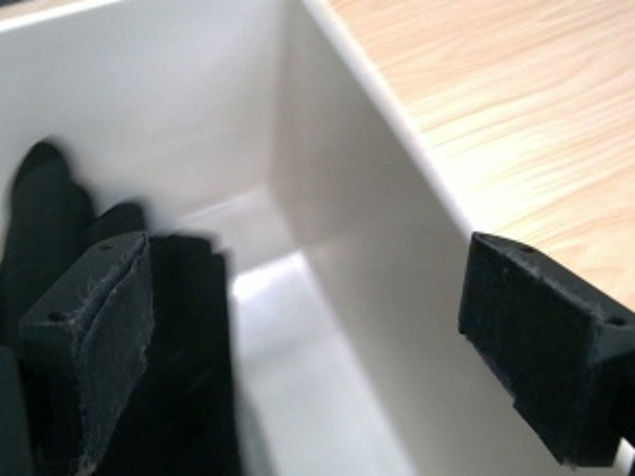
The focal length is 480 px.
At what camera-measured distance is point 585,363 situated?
0.074 m

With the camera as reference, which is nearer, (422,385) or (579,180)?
(422,385)

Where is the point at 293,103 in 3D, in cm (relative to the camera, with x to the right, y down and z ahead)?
(-1.2, -6.5, 22.8)

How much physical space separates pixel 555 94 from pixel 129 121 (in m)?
0.299

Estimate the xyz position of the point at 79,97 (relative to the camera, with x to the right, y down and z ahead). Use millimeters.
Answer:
(-98, -58, 185)

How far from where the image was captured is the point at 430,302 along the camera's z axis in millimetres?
190

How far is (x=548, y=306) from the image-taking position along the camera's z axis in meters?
0.081

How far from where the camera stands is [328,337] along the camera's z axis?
0.264 m

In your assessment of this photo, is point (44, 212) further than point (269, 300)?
No

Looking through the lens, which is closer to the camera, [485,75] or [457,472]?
[457,472]

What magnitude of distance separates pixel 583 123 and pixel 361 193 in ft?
0.738

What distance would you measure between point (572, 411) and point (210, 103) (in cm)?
19.2

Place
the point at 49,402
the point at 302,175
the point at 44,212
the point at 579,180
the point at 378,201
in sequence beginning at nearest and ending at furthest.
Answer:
the point at 49,402 < the point at 44,212 < the point at 378,201 < the point at 302,175 < the point at 579,180

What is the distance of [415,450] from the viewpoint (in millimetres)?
238

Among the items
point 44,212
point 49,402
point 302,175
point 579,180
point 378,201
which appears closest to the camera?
point 49,402

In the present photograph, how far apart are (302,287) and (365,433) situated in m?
0.084

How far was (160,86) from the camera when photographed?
19.9cm

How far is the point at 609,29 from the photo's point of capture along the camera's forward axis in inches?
15.47

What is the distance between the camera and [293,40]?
20.5 cm

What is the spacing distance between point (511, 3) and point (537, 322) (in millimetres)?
388

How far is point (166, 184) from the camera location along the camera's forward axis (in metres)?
0.251

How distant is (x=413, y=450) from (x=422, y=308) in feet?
0.284

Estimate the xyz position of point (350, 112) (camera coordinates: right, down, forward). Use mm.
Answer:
(12, -50, 190)
